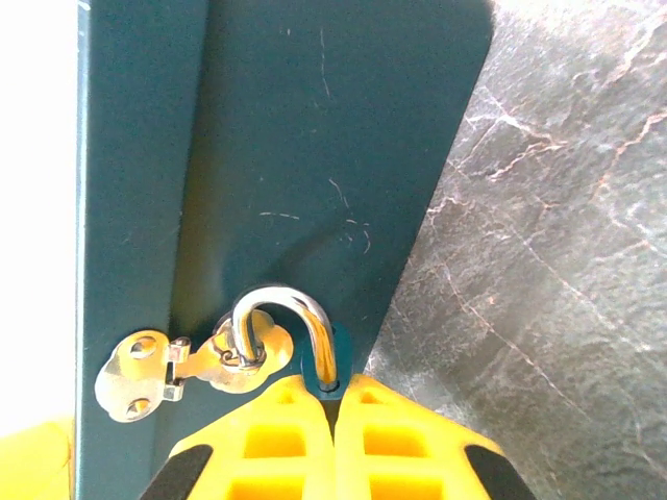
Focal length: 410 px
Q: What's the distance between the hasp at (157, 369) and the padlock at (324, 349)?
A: Somewhere around 3.5 centimeters.
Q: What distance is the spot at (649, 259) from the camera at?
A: Close to 6.4 centimeters.
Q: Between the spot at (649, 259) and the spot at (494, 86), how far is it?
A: 4.5 centimeters
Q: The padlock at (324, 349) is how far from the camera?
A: 8.4 centimeters, roughly.
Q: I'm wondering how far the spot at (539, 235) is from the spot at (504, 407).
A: The distance is about 3.7 centimeters.
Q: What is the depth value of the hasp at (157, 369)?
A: That's 8.4 centimeters.
